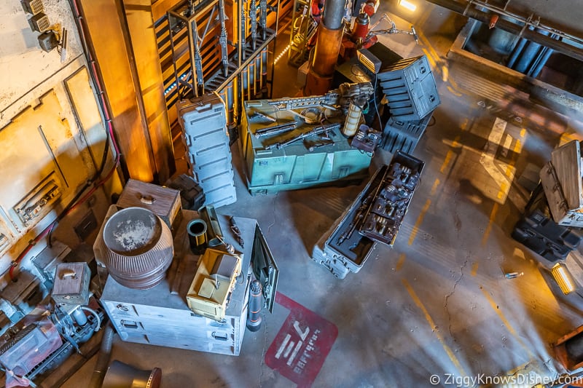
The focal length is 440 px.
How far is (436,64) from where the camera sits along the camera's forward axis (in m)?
12.1

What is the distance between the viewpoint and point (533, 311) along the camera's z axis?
7840 mm

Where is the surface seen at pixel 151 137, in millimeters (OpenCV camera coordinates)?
(-2385, -966, 7496)

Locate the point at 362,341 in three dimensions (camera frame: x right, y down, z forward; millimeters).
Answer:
(1158, 2398, 7184)

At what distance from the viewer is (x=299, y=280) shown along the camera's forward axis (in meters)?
7.73

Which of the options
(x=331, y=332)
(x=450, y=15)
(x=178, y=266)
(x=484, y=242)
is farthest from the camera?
(x=450, y=15)

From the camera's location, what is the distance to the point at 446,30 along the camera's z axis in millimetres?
13000

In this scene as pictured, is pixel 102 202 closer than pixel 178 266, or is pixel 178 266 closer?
pixel 178 266

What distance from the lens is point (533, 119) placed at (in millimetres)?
10969

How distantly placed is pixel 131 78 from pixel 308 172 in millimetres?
3634

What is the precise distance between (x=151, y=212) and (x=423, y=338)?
487cm

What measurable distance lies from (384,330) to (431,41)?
8898 mm

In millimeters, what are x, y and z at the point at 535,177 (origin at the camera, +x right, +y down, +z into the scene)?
(5420, -372, 9773)

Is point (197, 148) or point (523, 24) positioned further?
point (523, 24)

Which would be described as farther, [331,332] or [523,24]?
[523,24]

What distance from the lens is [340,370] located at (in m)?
6.86

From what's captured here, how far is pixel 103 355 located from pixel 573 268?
847 centimetres

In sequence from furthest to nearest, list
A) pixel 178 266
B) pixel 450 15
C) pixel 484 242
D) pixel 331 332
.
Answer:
pixel 450 15, pixel 484 242, pixel 331 332, pixel 178 266

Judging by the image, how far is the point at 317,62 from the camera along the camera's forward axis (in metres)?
9.67

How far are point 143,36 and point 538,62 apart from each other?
1065cm

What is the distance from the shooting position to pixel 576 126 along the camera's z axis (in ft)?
36.0

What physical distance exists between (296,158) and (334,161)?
81 cm

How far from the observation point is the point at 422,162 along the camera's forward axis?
27.1ft
